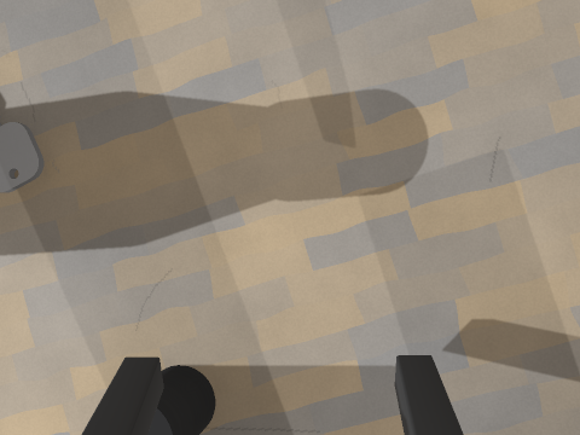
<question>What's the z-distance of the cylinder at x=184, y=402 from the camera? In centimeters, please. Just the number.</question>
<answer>18.2</answer>
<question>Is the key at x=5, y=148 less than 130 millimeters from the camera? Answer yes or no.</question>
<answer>no</answer>
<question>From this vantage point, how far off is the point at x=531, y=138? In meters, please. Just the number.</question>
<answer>0.188</answer>
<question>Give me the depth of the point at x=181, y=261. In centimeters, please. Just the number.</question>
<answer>20.9</answer>
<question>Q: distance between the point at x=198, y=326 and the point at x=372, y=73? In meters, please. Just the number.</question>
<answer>0.109</answer>
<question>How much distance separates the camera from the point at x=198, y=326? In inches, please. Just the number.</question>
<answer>8.2</answer>
